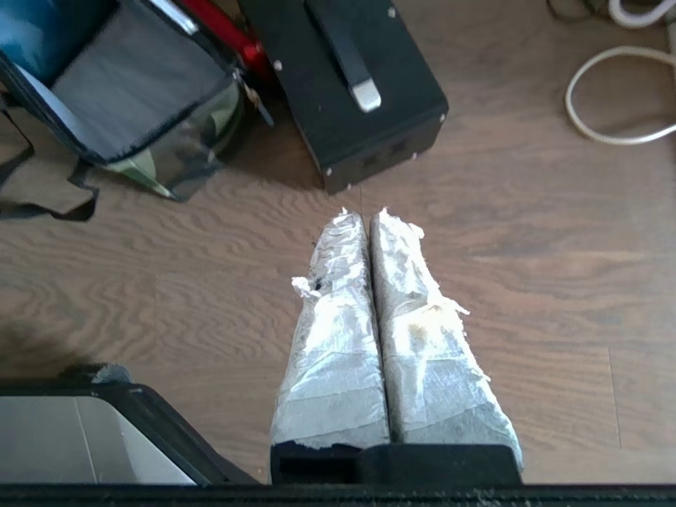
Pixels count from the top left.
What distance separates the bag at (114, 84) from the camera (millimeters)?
693
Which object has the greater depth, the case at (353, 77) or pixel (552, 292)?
pixel (552, 292)
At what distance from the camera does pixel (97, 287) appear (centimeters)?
65.4
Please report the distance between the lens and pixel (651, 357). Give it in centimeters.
60.8
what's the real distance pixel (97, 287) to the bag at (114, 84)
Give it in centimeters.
31.6
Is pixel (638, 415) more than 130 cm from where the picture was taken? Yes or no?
No
